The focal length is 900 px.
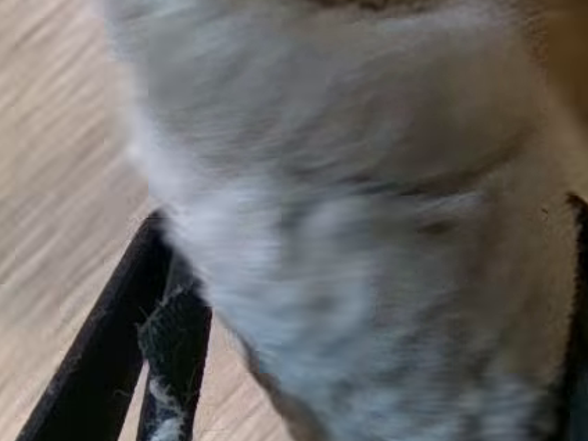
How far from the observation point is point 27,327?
8.67 inches

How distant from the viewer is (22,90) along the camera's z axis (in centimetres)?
17.8

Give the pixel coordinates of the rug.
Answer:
(377, 362)

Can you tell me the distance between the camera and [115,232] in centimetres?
20.2

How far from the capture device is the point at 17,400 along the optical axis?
238 mm
